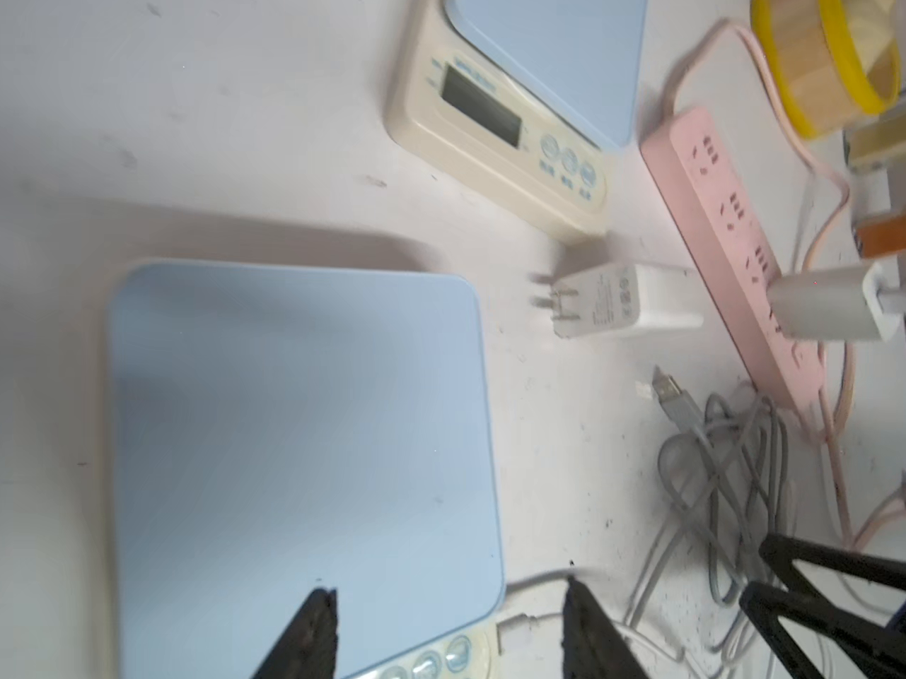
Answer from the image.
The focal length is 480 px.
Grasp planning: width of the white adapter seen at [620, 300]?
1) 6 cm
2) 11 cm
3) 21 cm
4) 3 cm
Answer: 4) 3 cm
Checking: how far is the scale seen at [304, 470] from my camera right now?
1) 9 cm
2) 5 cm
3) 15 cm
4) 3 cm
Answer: 3) 15 cm
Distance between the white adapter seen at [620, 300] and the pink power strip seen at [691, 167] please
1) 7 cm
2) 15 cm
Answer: 2) 15 cm
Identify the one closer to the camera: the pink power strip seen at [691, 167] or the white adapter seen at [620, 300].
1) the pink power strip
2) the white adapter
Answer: 2) the white adapter
